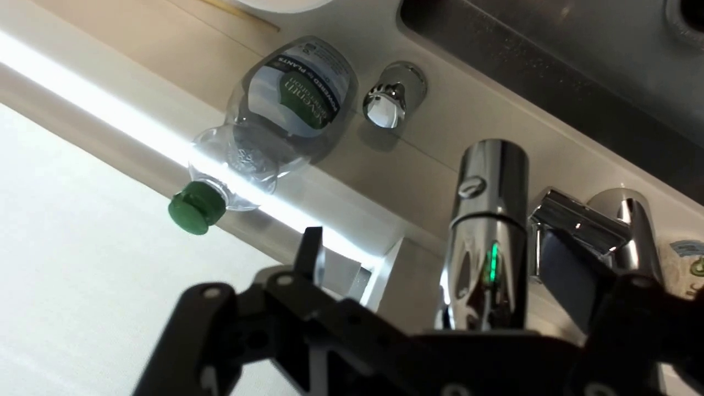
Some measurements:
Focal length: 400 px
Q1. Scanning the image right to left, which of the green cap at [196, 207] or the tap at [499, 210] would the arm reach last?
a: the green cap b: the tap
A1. a

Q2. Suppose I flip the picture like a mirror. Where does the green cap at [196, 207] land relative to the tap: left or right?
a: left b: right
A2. b

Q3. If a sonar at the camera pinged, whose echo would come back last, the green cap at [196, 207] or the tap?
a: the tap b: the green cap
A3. b

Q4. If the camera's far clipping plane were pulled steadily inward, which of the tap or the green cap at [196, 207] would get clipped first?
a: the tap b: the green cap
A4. b

